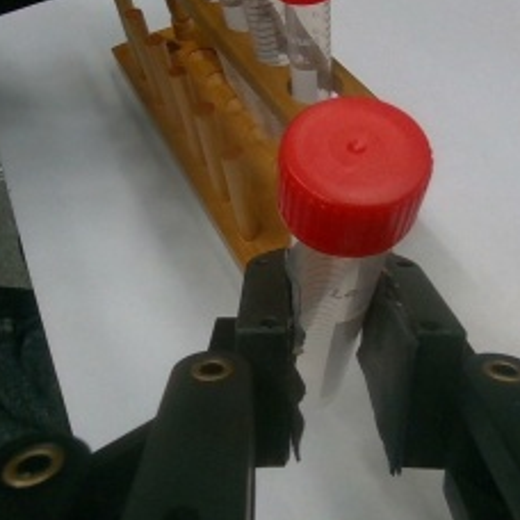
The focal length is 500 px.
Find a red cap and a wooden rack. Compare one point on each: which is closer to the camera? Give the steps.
Red cap: pixel (356, 151), depth: about 5.3 cm
Wooden rack: pixel (208, 124), depth: about 21.6 cm
Comparison: 5.3 < 21.6
Closer to the camera: red cap
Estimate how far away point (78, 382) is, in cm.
22.7
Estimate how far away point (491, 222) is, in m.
0.26
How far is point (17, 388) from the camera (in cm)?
28.9
